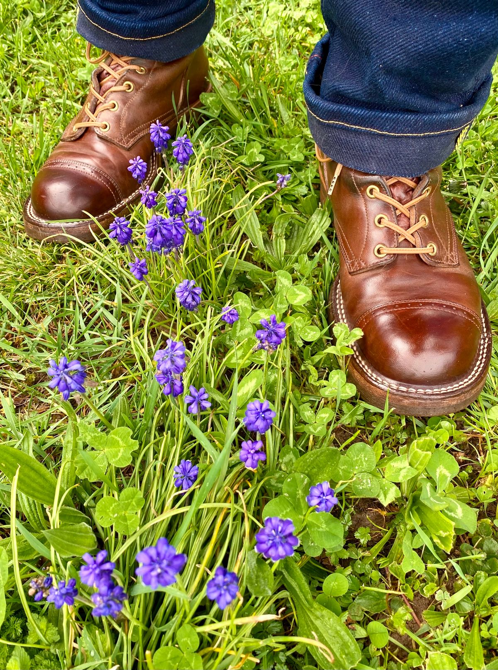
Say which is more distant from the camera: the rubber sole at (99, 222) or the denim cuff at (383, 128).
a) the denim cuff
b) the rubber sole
b) the rubber sole

